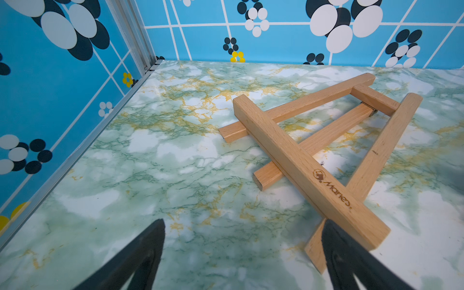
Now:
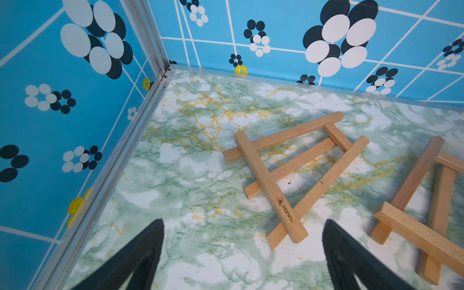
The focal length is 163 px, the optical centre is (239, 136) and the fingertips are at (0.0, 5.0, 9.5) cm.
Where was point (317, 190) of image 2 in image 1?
[371, 163]
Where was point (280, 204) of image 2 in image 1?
[321, 181]
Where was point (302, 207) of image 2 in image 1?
[356, 189]
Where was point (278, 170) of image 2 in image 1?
[302, 144]
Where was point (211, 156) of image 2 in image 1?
[203, 140]
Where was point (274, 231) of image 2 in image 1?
[316, 237]
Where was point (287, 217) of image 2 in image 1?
[339, 201]
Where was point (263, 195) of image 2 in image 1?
[285, 184]
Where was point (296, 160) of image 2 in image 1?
[325, 132]
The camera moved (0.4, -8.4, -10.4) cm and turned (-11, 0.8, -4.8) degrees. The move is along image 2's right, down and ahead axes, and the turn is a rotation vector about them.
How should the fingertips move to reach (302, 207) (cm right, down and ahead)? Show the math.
Match in image 1: (356, 189)
Lens distortion: small
Corrected for the turn = (356, 189) rotated by (11, -0.8, 4.8) degrees = (344, 165)
Disparity in x = 344 - 302 = 42 px
Pixels from centre = 344 - 239 = 105 px
Depth = (focal length × move right - pixels from centre × move ahead) / disparity = (163 × 0.4 - 105 × (-10.4)) / 42 = (65.2 - (-1092)) / 42 = 1157.2 / 42 = 27.6 cm
Right of the camera ≈ 10.7 cm
Down from the camera ≈ 11.3 cm
From the fingertips = (right, down, depth) - fingertips = (10.7, 11.3, 27.6) - (0.0, 5.0, 9.5) = (10.7, 6.3, 18.1) cm
Would closing now pinch that exact spot? no
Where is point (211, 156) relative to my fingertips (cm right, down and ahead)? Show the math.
Match in image 1: (203, 140)
Lens distortion: small
Corrected for the turn = (203, 140) rotated by (11, -0.8, 4.8) degrees = (201, 105)
Disparity in y = 105 - 156 = -51 px
Pixels from centre = 105 - 136 = -31 px
Depth = (focal length × move down - pixels from centre × move ahead) / disparity = (163 × (-8.4) - (-31) × (-10.4)) / (-51) = (-1369.2 - 322.4) / (-51) = -1691.6 / (-51) = 33.2 cm
Right of the camera ≈ -5.7 cm
Down from the camera ≈ 3.9 cm
From the fingertips = (right, down, depth) - fingertips = (-5.7, 3.9, 33.2) - (0.0, 5.0, 9.5) = (-5.7, -1.1, 23.7) cm
Would closing now pinch that exact spot? no
